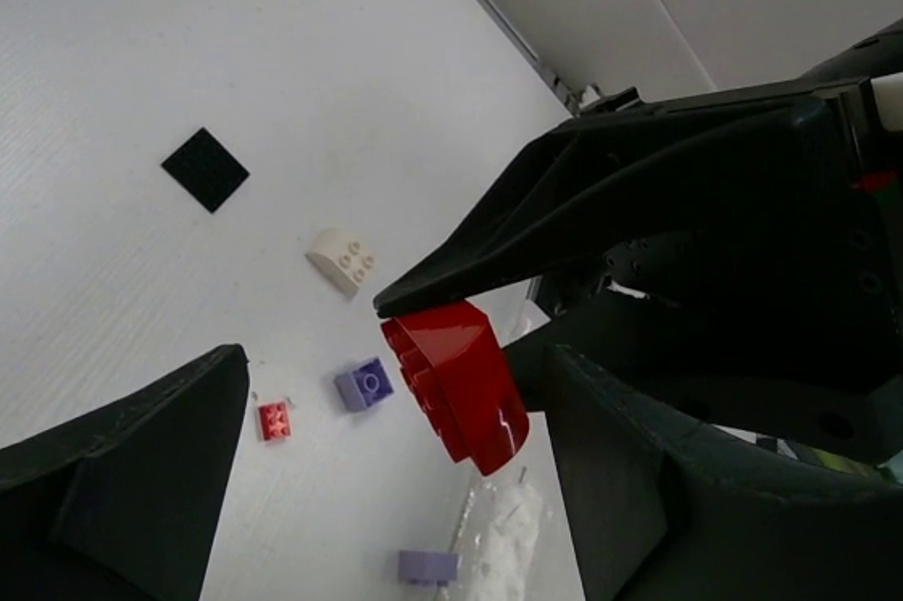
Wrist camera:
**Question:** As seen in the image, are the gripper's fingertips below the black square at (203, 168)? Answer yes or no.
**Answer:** Yes.

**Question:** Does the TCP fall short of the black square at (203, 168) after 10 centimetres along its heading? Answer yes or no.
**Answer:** yes

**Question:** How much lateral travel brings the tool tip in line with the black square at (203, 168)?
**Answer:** 5.6 inches to the left, more or less.

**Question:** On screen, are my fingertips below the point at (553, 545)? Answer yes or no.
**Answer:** No.

